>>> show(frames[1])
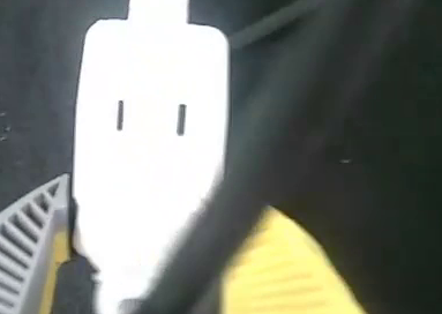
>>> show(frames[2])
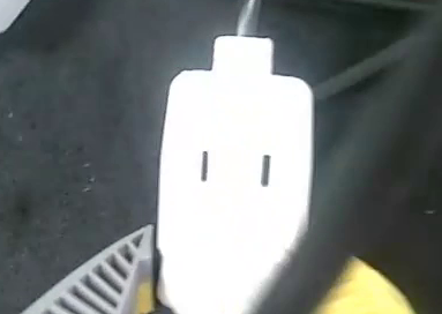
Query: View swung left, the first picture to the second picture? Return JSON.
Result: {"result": "yes"}
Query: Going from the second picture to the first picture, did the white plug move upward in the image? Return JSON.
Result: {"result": "yes"}
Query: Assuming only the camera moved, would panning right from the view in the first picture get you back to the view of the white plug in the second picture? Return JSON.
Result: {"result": "no"}
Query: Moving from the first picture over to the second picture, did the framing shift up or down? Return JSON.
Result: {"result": "up"}
